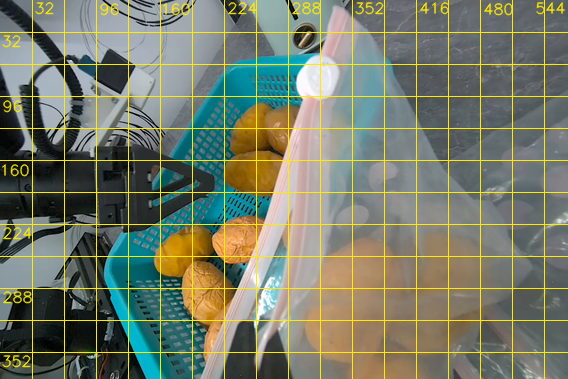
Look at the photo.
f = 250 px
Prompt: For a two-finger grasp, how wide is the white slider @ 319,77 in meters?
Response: 0.016

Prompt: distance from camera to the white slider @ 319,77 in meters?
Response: 0.098

